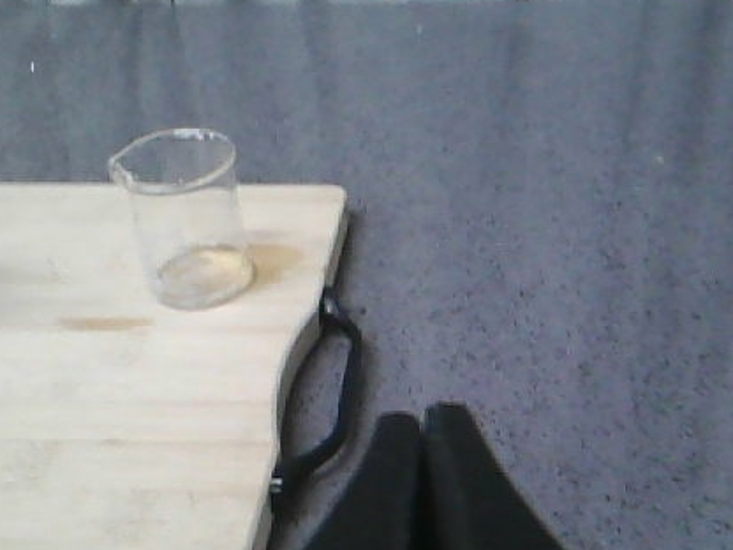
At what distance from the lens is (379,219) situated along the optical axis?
45.6 centimetres

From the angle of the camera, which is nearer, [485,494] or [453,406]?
[485,494]

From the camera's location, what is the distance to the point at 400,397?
0.345 metres

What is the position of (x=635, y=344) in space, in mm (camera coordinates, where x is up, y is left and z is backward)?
(-29, -113, -358)

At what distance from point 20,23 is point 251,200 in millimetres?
404

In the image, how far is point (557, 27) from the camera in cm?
65.9

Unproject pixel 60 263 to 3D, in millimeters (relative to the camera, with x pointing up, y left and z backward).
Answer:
(6, 140, -411)

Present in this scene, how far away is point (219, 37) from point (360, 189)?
0.895ft

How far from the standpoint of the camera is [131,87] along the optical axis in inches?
24.46

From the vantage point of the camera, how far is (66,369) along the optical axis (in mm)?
349

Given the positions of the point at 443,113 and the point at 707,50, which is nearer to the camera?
the point at 443,113

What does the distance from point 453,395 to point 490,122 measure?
9.71 inches

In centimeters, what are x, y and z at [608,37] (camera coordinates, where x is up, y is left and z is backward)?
(17.9, -18.3, -63.5)

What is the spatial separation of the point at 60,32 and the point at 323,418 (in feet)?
1.662

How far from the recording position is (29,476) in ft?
1.000

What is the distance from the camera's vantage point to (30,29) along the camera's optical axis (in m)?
0.721

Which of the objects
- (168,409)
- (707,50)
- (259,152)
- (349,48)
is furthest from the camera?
(349,48)

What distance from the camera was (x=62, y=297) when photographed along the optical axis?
0.390 m

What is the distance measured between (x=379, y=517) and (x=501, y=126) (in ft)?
1.538

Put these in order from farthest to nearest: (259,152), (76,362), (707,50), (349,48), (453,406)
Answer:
(349,48), (707,50), (259,152), (76,362), (453,406)

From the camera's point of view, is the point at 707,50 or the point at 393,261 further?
the point at 707,50

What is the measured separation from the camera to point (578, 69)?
0.593 metres

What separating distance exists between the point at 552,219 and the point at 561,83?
17.3 cm
